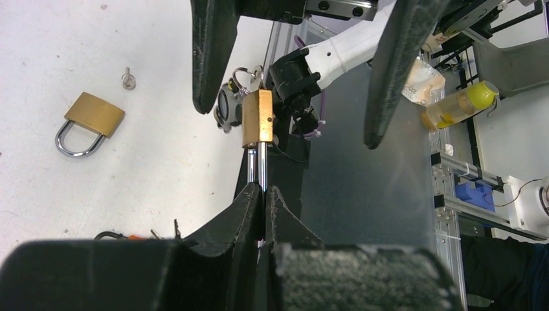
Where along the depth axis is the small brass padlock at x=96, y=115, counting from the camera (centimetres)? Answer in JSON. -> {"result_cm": 42.7}
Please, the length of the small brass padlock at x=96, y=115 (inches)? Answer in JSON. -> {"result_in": 3.9}
